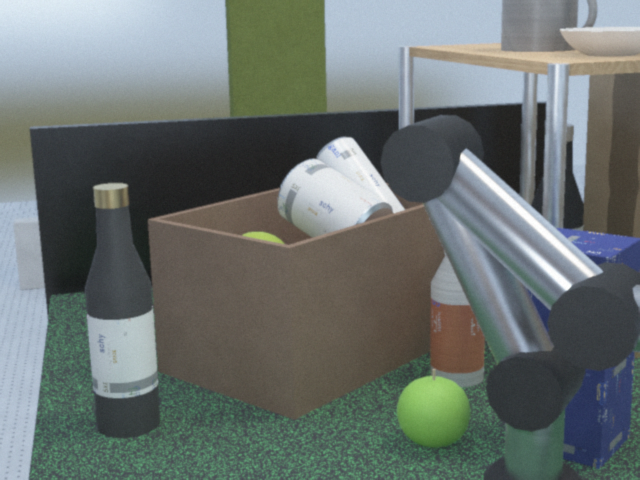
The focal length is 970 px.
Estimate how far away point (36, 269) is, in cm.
362.6
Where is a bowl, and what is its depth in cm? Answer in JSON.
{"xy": [604, 40], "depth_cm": 101.1}
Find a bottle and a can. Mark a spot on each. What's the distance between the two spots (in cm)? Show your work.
Bottle: at (120, 324), depth ≈ 87.0 cm
Can: at (326, 200), depth ≈ 100.0 cm
Offset in the image plane ≈ 21.9 cm
Depth offset = 100.0 - 87.0 = 13.0 cm
Straight-line distance = √(offset in the image plane² + depth offset²) = √(21.9² + 13.0²) = 25.5 cm
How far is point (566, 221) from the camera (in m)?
1.10
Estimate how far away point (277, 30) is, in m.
2.58
